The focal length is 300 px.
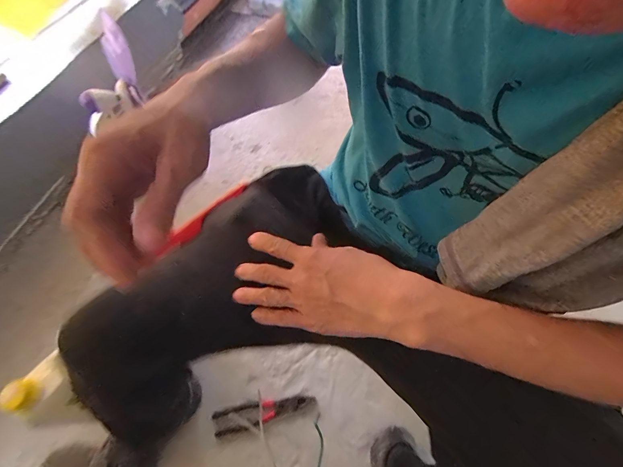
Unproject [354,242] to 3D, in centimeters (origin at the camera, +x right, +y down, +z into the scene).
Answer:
(6.6, 1.4, 45.1)

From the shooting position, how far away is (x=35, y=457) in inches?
26.23

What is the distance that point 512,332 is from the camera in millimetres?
220

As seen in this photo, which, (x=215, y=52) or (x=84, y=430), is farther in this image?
(x=215, y=52)

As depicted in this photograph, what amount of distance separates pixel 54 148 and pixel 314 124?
2.758ft

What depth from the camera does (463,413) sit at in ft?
1.483

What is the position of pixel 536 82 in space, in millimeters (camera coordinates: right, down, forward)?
(133, -89, 175)

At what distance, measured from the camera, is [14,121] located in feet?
2.476

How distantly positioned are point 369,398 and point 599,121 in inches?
27.35

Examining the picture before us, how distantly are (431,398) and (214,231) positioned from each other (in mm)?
434

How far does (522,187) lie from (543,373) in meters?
0.141

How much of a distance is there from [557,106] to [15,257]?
1188 millimetres

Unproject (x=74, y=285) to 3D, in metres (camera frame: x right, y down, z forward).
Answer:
(-0.786, 0.171, 0.981)

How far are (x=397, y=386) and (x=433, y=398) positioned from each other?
60 millimetres

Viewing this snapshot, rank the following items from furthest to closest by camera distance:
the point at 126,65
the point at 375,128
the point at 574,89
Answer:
the point at 126,65, the point at 375,128, the point at 574,89

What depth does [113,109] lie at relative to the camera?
0.839 metres

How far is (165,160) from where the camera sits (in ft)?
0.664

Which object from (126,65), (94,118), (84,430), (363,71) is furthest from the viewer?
(126,65)

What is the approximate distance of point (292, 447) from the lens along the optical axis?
2.104 feet

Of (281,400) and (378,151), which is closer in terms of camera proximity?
(378,151)

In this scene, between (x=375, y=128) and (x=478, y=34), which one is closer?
(x=478, y=34)

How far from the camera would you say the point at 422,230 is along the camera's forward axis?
0.339m

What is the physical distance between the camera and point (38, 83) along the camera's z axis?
96.4cm
